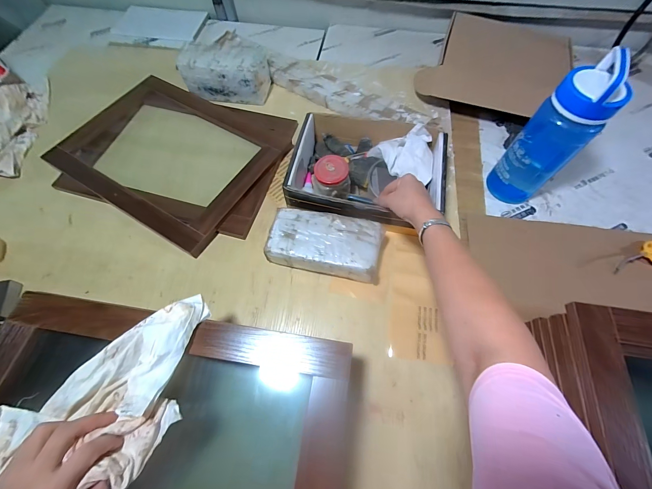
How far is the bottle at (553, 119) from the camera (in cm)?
53.8
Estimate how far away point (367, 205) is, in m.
0.553
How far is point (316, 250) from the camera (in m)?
0.521
